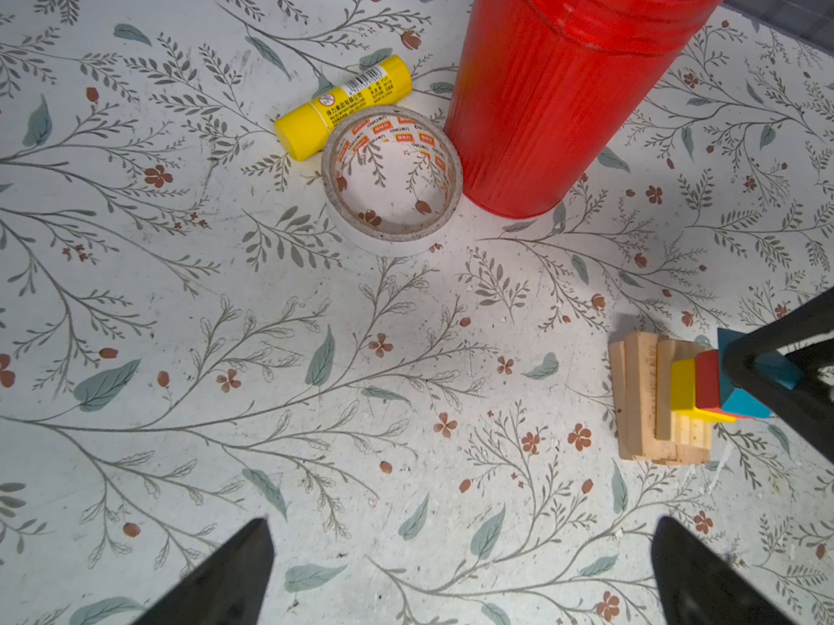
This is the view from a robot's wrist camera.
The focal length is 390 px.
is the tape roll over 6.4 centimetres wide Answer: Yes
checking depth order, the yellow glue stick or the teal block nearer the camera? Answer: The teal block
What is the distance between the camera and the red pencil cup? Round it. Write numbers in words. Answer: Sixteen centimetres
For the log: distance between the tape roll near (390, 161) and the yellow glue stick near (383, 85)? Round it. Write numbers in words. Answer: Four centimetres
